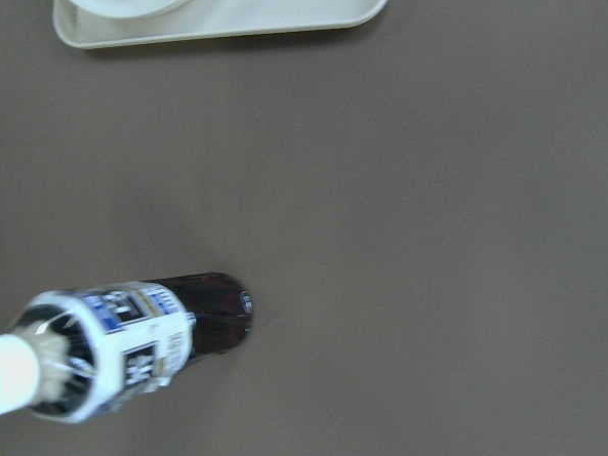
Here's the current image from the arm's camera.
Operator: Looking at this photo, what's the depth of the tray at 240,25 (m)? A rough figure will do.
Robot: 0.39 metres
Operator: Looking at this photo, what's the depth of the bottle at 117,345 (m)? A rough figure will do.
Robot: 0.26 metres
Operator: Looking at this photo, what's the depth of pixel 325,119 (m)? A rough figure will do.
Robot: 0.36 metres
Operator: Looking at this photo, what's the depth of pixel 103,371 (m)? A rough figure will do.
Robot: 0.25 metres
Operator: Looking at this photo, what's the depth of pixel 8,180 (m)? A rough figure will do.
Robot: 0.45 metres
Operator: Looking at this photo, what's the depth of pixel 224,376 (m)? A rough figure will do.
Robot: 0.38 metres
